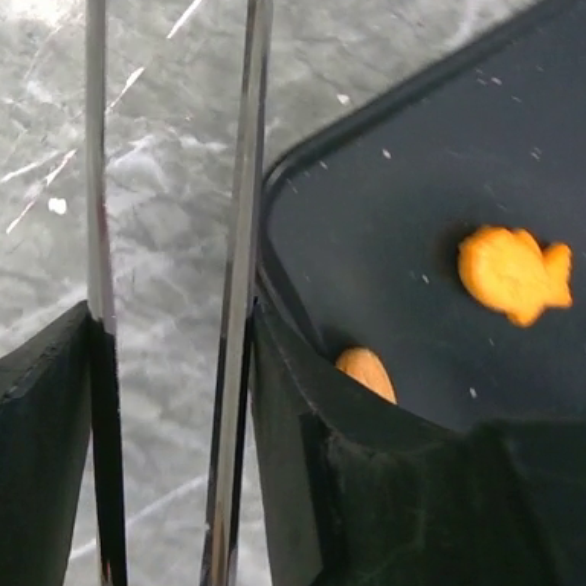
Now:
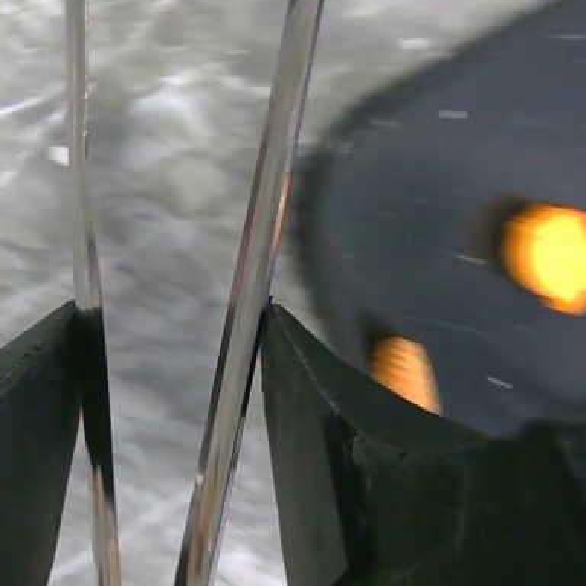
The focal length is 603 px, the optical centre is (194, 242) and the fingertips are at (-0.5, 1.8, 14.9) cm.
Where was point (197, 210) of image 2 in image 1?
[168, 243]
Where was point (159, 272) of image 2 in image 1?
[140, 295]
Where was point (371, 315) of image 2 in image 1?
[330, 329]
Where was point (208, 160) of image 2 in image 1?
[173, 204]
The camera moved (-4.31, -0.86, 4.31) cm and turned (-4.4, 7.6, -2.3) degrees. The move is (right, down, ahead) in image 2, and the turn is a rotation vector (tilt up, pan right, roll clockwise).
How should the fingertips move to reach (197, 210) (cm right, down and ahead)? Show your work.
Same point in image 1: (168, 243)
Lens distortion: small
Corrected for the turn = (168, 243) rotated by (4.4, -7.6, 2.3) degrees = (88, 194)
Parallax in x = 88 - 197 = -109 px
Pixels from centre = 88 - 194 = -106 px
Depth = (focal length * move right - pixels from centre * move ahead) / parallax = (603 * (-4.31) - (-106) * 4.31) / (-109) = (-2598.93 - (-456.86)) / (-109) = -2142.07 / (-109) = 19.7 cm
Right of the camera = (x - centre x) * depth / focal length = (197 - 194) * 19.7 / 603 = 0.1 cm
Down from the camera = (y - centre y) * depth / focal length = (210 - 242) * 19.7 / 603 = -1.0 cm
Offset = (right, down, depth) - fingertips = (0.1, -1.0, 19.7) - (-0.5, 1.8, 14.9) = (0.6, -2.8, 4.8) cm
Would closing now pinch that exact spot? no
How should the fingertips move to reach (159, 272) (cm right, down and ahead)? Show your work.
Same point in image 1: (140, 295)
Lens distortion: small
Corrected for the turn = (140, 295) rotated by (4.4, -7.6, 2.3) degrees = (57, 245)
Parallax in x = 57 - 159 = -102 px
Pixels from centre = 57 - 194 = -137 px
Depth = (focal length * move right - pixels from centre * move ahead) / parallax = (603 * (-4.31) - (-137) * 4.31) / (-102) = (-2598.93 - (-590.47)) / (-102) = -2008.46 / (-102) = 19.7 cm
Right of the camera = (x - centre x) * depth / focal length = (159 - 194) * 19.7 / 603 = -1.1 cm
Down from the camera = (y - centre y) * depth / focal length = (272 - 242) * 19.7 / 603 = 1.0 cm
Offset = (right, down, depth) - fingertips = (-1.1, 1.0, 19.7) - (-0.5, 1.8, 14.9) = (-0.6, -0.8, 4.8) cm
Would closing now pinch that exact spot? no
